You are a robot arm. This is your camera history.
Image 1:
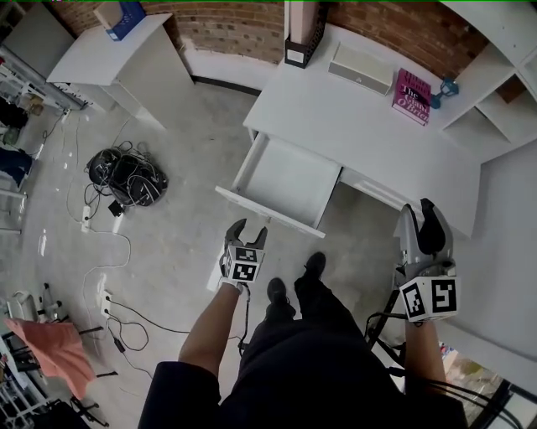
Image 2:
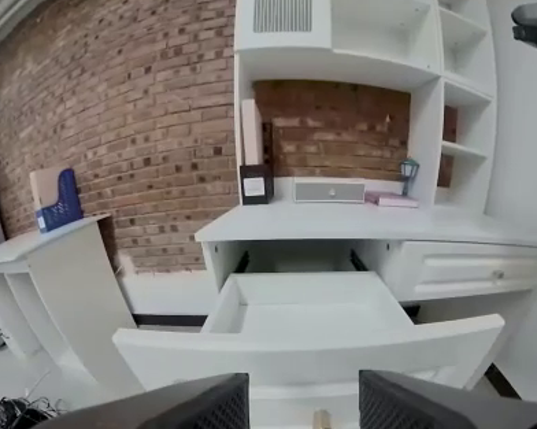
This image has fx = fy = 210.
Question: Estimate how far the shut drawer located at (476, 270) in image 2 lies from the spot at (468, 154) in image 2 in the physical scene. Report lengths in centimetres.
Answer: roughly 61.7 cm

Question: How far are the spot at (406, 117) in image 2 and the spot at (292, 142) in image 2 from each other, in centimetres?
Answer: Roughly 58.3 cm in a straight line.

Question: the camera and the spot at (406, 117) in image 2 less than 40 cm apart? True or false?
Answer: False.

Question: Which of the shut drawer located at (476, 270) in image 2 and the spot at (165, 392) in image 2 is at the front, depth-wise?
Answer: The spot at (165, 392) in image 2, it seems.

